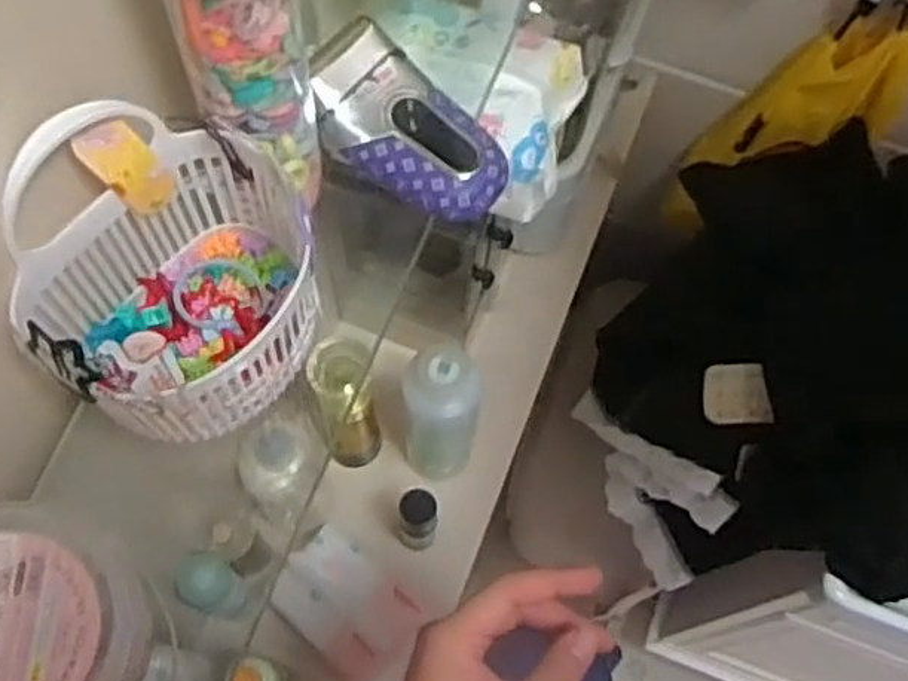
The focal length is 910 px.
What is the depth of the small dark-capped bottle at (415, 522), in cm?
78.3
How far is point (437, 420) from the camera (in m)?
0.719
